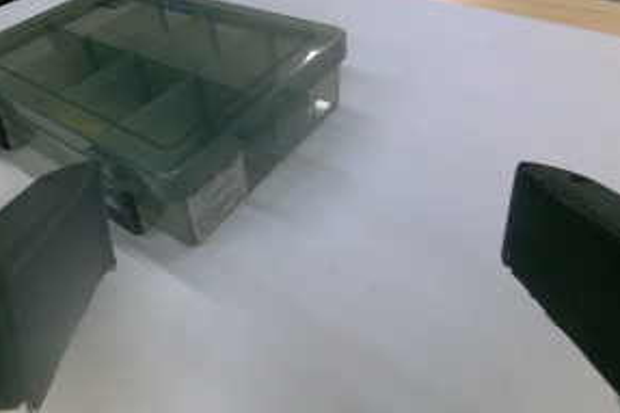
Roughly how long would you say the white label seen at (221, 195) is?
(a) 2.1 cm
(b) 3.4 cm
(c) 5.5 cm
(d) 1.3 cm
b

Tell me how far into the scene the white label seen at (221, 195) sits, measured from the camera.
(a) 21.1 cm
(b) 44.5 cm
a

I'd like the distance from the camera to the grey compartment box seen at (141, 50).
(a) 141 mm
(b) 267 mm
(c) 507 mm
b

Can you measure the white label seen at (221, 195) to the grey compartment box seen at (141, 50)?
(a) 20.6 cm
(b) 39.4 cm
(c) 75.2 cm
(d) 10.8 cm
d

